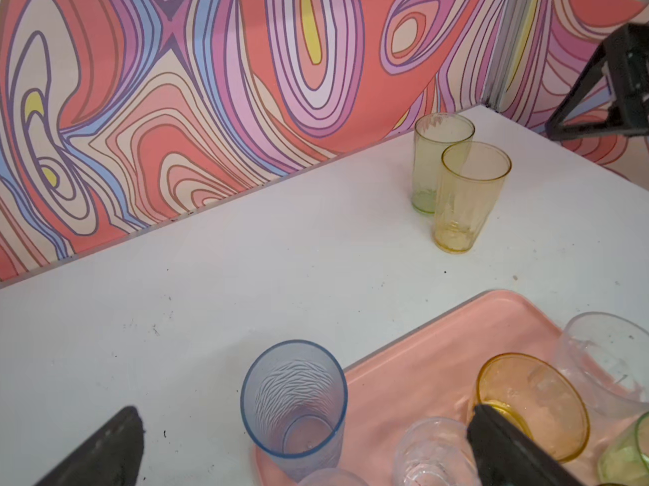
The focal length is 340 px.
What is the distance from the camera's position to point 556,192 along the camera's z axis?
0.60m

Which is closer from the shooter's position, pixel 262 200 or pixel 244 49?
pixel 244 49

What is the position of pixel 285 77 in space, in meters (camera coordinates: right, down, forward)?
(-0.072, -0.283, 0.604)

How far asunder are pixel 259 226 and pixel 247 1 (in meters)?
0.34

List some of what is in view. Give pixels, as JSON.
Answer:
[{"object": "tall blue-grey glass", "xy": [292, 403]}]

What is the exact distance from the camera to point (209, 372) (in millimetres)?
420

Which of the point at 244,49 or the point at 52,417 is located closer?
the point at 52,417

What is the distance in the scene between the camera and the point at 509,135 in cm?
72.5

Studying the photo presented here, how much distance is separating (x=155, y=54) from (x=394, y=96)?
476 mm

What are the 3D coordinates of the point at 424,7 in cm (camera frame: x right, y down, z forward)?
(19.0, -42.7, 65.4)

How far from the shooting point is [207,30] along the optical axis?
506 millimetres

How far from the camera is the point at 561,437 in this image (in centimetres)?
31.2

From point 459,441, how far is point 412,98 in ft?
2.10

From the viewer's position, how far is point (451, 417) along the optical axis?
1.229 ft

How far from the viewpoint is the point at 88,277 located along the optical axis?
1.751 ft

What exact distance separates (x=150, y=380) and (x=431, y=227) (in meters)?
0.46

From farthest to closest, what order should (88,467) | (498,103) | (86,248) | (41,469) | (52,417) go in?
(498,103)
(86,248)
(52,417)
(41,469)
(88,467)

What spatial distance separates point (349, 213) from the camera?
59.9cm
